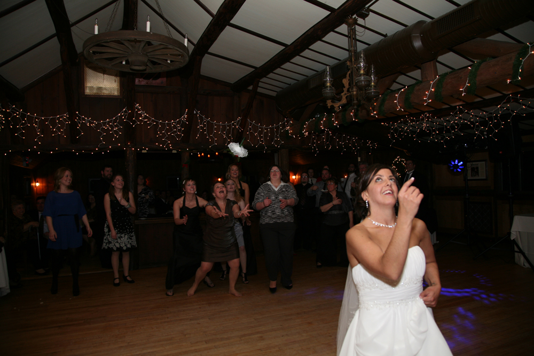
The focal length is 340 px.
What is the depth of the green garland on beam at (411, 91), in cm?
454.7
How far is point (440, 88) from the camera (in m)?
4.098
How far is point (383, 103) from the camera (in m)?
4.902
